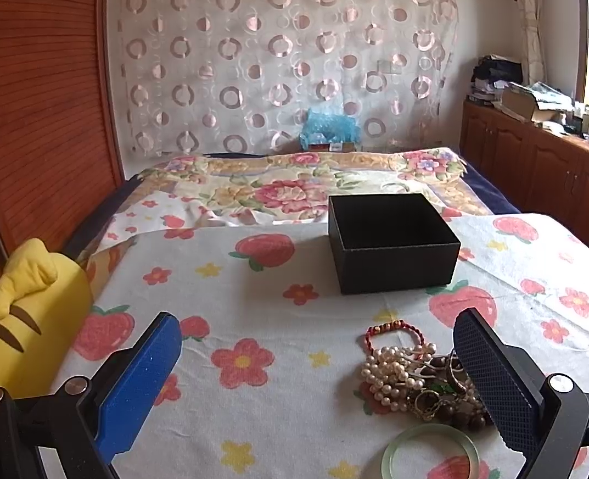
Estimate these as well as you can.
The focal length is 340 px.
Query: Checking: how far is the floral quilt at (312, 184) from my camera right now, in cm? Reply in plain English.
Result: The distance between the lens and the floral quilt at (312, 184) is 131.2 centimetres.
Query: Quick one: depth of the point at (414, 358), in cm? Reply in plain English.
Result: From the lens, the point at (414, 358) is about 26.2 centimetres away.
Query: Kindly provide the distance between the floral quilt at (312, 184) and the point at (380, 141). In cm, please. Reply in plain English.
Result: The Euclidean distance from the floral quilt at (312, 184) to the point at (380, 141) measures 109.5 centimetres.
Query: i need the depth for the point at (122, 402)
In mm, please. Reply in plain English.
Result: Measured from the camera, the point at (122, 402) is 70 millimetres away.
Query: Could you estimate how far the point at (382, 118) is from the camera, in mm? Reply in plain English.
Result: In this image, the depth of the point at (382, 118) is roughly 2099 millimetres.
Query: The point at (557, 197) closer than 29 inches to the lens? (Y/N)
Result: N.
